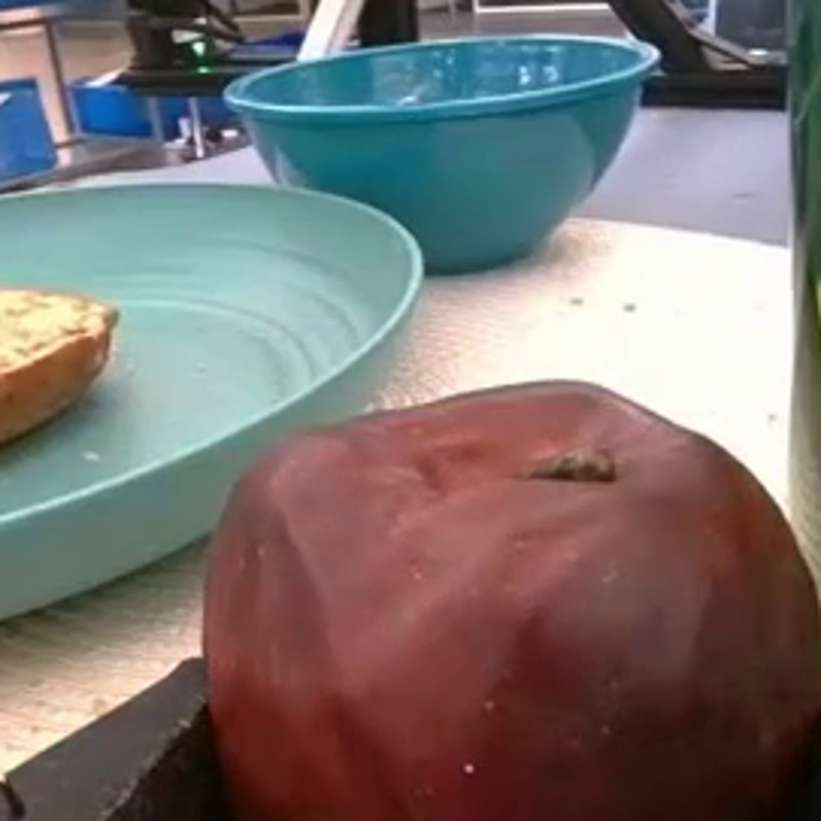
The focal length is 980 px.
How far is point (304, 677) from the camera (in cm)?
7.9
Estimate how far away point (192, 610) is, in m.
0.197
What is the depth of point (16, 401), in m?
0.234
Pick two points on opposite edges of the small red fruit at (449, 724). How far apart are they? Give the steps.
Actual span ≈ 5.3 cm
Opposite edges: (213, 724), (813, 724)
Span in the image = 813 - 213 = 600 px
